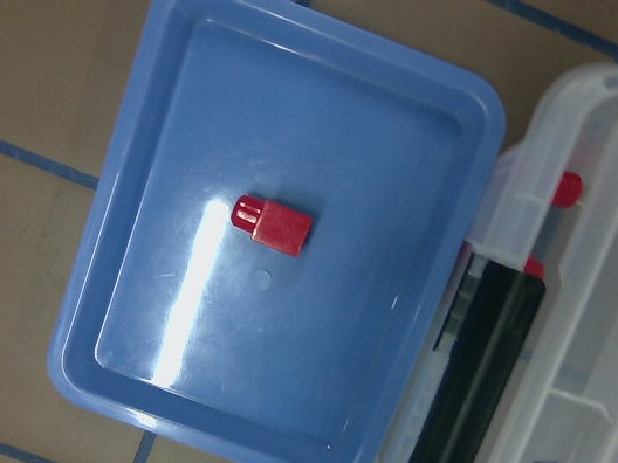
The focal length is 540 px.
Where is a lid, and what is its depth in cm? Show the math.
Pixel: (348, 145)
Opposite edges: (194, 446), (343, 23)
Apparent size = √((343 − 194)² + (446 − 23)²) = 448 px
True size ≈ 33.5 cm
Depth = focal length × true size / apparent size = 540 × 33.5 / 448 = 40.4 cm
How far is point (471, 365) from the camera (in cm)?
26.3
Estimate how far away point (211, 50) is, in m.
0.405
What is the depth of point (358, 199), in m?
0.425
